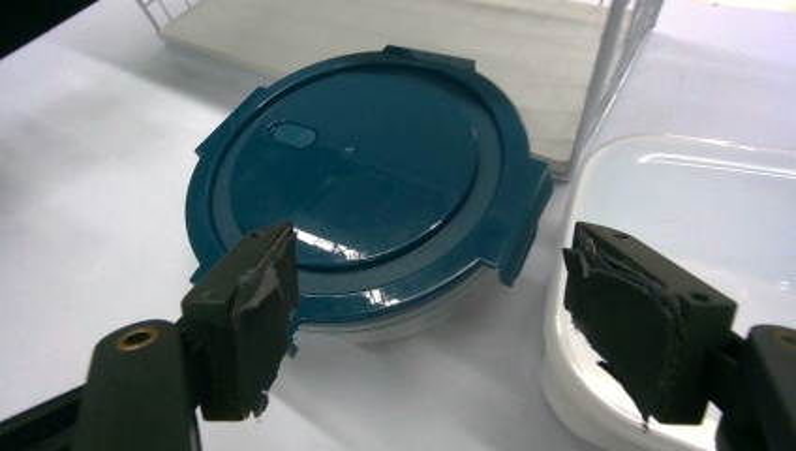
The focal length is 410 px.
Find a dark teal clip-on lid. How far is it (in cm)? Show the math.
Position in the image: (372, 151)
Endpoints: (192, 241), (526, 138)
Apparent span = sqrt((526 - 192)**2 + (241 - 138)**2) = 350 px
Actual span ~ 14.3 cm
Depth = focal length * actual span / apparent span = 410 * 14.3 / 350 = 16.8 cm
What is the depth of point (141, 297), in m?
0.240
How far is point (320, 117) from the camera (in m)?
0.194
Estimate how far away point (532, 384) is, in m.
0.182
